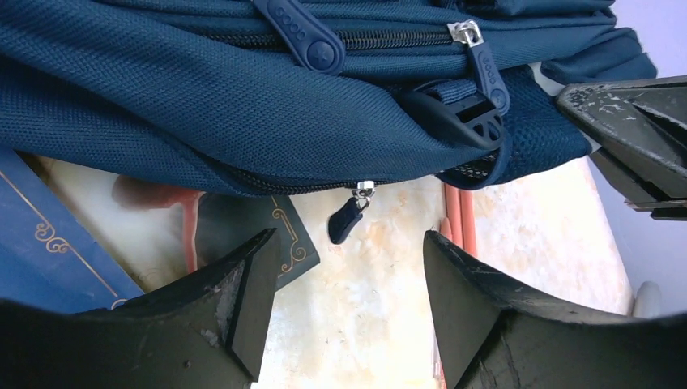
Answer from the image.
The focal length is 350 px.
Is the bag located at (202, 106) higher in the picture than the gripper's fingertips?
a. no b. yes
b
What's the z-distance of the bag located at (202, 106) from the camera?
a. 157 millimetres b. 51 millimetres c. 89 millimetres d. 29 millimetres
c
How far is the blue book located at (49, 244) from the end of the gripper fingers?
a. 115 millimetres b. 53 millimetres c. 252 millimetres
a
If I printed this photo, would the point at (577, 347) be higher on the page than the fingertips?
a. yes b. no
b
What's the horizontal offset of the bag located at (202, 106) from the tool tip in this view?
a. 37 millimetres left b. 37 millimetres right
a
